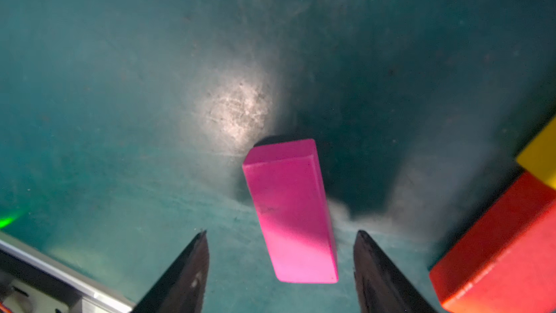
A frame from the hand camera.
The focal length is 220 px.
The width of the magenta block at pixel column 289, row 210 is 3 centimeters.
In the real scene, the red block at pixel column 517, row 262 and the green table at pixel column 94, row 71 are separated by 19 centimeters, point to point.
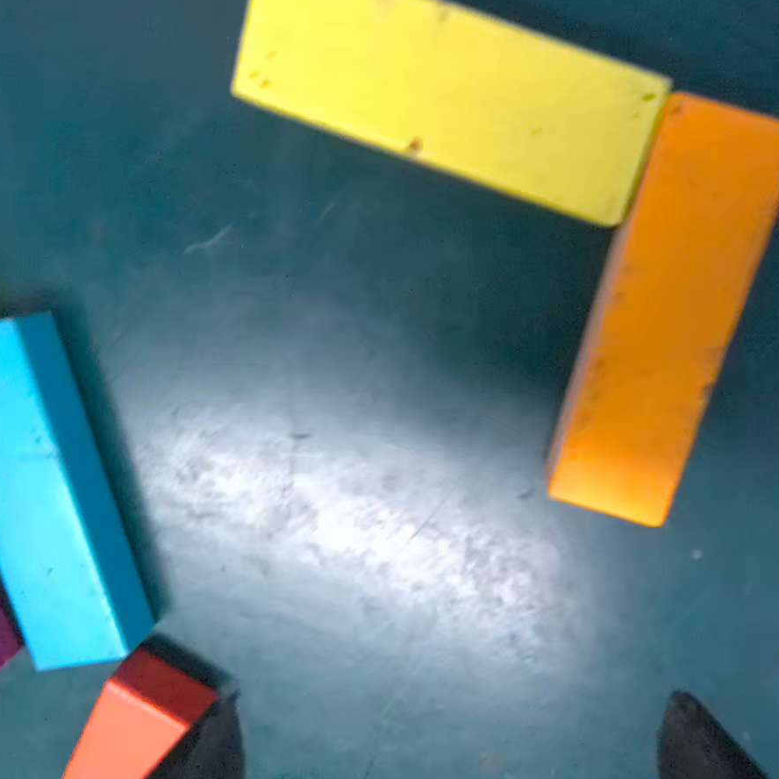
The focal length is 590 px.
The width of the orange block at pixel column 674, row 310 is 3 centimeters.
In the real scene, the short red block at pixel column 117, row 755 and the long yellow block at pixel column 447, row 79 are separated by 19 centimeters, point to point.
